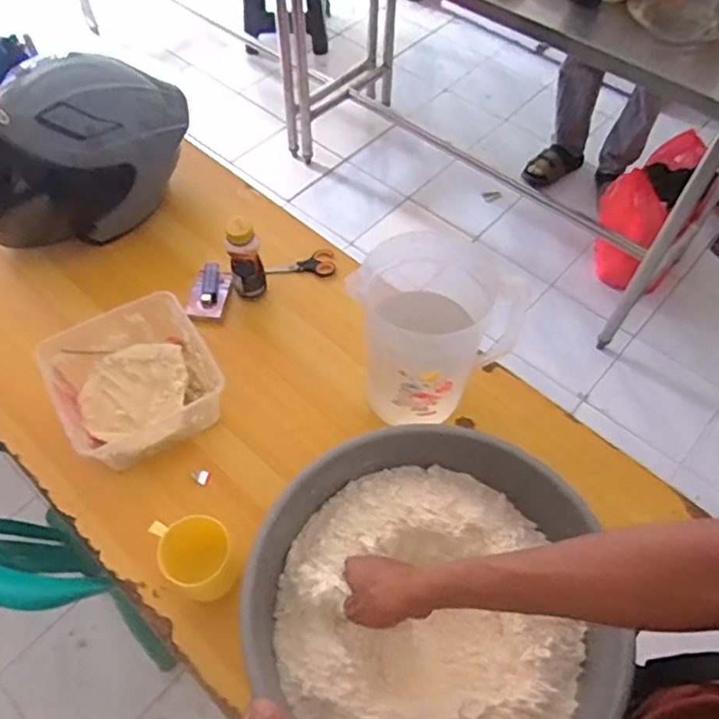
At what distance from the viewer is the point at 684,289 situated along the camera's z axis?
2031mm

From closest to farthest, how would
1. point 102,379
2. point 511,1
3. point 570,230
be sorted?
point 102,379
point 511,1
point 570,230

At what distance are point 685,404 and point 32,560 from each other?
1730 millimetres

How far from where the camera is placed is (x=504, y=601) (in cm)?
48.6

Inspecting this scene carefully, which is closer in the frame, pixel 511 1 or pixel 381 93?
pixel 511 1

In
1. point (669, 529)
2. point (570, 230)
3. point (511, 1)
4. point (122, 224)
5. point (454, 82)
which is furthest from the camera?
point (454, 82)

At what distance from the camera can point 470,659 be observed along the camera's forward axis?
0.645 metres

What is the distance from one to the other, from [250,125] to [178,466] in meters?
1.857

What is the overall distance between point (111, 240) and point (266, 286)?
0.283 metres

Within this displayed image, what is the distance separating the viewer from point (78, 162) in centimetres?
92.0

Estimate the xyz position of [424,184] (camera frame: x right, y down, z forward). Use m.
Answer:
(0.242, -0.654, 2.297)

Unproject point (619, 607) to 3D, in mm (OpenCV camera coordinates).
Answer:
(185, 177, 431)

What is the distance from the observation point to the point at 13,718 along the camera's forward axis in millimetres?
1299

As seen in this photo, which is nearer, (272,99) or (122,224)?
(122,224)

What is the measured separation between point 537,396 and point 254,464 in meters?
0.421

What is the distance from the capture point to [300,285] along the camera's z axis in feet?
3.309

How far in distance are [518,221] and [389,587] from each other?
6.128 feet

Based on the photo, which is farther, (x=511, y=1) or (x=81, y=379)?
(x=511, y=1)

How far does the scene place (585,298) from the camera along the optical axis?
6.300ft

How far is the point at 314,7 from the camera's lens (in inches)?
95.40

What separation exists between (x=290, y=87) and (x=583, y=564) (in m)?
1.965

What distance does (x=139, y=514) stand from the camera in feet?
2.611

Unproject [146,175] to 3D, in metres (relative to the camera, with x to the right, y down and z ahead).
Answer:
(-0.355, -0.307, 1.024)
